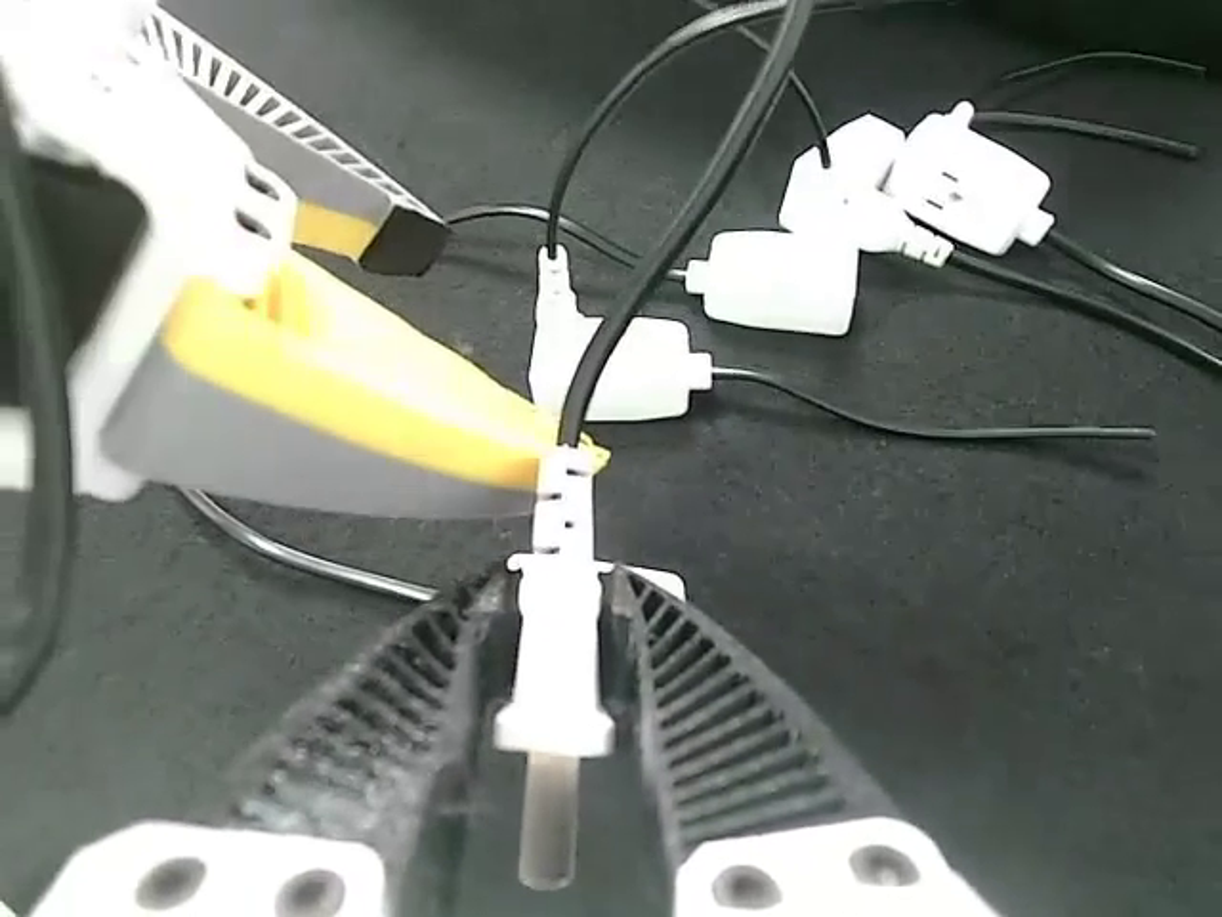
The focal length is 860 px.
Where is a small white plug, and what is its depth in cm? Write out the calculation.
Position in the image: (957, 180)
Edges: (911, 133), (1034, 244)
Span in the image = sqrt((1034 - 911)**2 + (244 - 133)**2) = 166 px
True span ~ 5.7 cm
Depth = focal length * true span / span in the image = 860 * 5.7 / 166 = 29.5 cm
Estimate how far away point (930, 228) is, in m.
0.307
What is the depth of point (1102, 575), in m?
0.233
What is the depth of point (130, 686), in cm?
23.9
